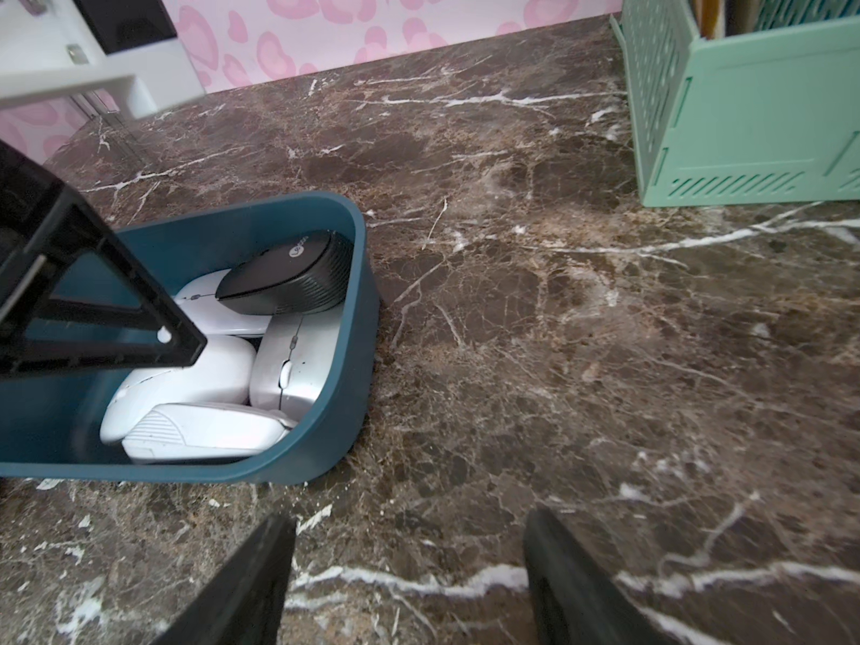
Laterally, the dark blue storage box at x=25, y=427 lies away from the gripper tips by 24 cm to the left.
Depth-wise, along the approach, the dark blue storage box lies in front of the fingers by 12 cm.
